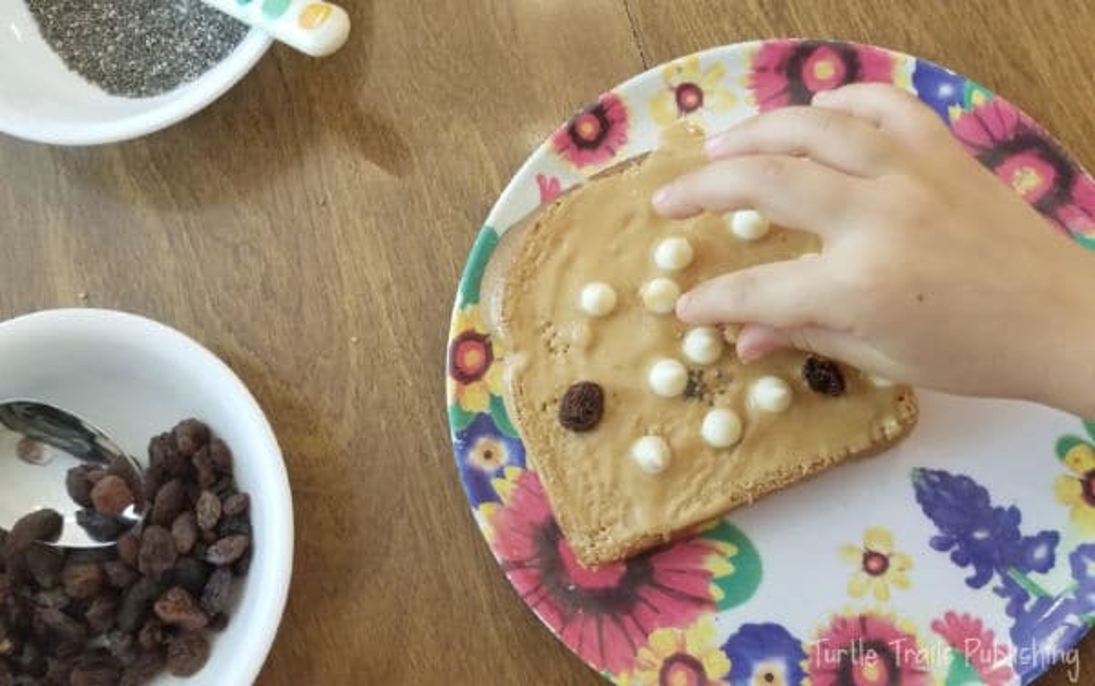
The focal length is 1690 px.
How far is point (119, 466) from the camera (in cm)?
53.6
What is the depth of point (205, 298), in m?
0.557
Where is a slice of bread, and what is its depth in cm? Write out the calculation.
Location: (628, 353)
Opposite edges: (522, 225), (771, 491)
Span in the image = sqrt((771 - 522)^2 + (491 - 225)^2) = 364 px
Actual span ≈ 11.3 cm
Depth = focal length * actual span / span in the image = 1690 * 11.3 / 364 = 52.5 cm
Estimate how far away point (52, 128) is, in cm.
54.7
